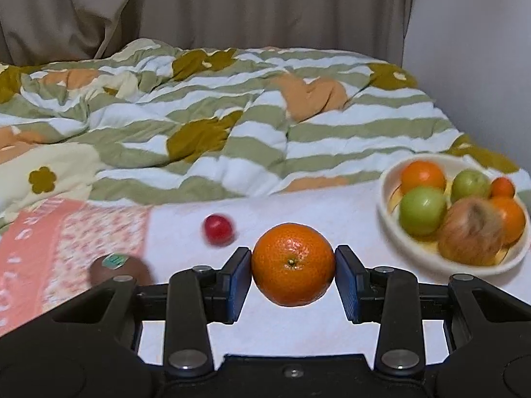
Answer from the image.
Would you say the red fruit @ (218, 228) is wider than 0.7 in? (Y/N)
Y
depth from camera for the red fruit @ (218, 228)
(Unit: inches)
14.1 in
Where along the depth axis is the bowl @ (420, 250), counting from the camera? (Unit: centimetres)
33.4 cm
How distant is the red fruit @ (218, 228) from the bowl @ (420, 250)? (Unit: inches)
8.0 in
